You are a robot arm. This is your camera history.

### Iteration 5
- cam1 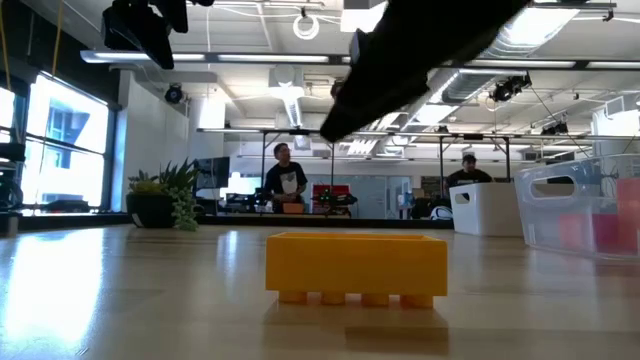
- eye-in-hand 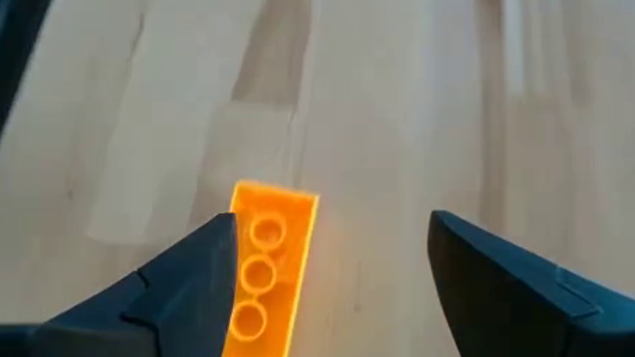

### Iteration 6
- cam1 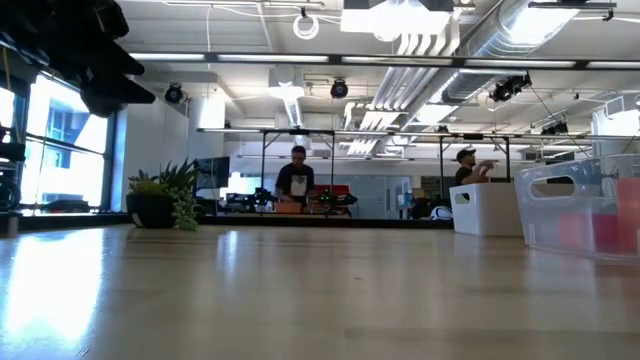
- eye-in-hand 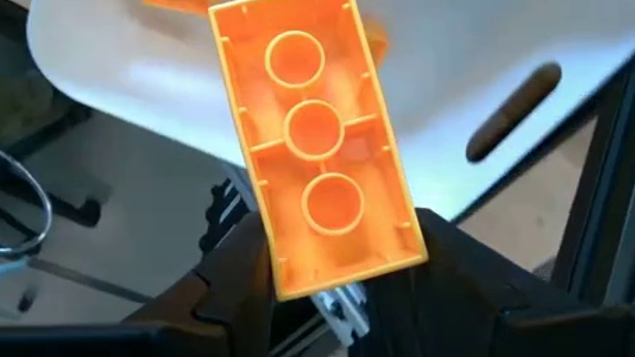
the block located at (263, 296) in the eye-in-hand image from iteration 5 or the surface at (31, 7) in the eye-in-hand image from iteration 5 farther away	The surface at (31, 7) in the eye-in-hand image from iteration 5.
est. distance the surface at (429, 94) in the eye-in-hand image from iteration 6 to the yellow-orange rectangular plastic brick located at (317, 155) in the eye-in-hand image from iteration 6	18.4 cm.
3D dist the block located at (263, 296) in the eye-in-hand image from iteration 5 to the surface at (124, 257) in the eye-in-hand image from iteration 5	6.5 cm.
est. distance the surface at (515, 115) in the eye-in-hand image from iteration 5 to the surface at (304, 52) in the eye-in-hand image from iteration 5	10.1 cm.
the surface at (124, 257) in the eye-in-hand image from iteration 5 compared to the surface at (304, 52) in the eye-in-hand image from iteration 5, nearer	The surface at (124, 257) in the eye-in-hand image from iteration 5.
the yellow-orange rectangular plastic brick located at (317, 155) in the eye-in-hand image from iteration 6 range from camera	9.2 cm.
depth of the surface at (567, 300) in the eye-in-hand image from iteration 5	6.7 cm.
